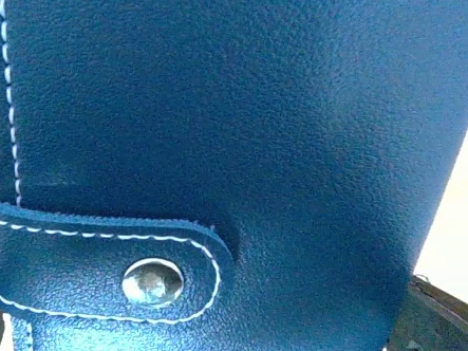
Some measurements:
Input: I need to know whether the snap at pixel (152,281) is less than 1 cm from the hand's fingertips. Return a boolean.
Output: False
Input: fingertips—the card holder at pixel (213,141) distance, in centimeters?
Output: Roughly 4.8 cm.
